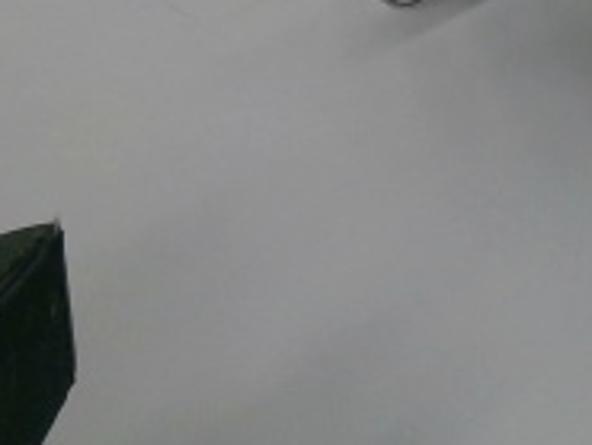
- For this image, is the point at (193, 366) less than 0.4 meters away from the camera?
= yes
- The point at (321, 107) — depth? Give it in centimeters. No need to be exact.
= 27
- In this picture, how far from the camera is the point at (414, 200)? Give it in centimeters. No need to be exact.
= 24
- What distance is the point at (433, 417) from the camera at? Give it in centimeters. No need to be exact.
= 19
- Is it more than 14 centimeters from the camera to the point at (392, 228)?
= yes
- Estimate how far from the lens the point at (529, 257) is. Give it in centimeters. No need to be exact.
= 23
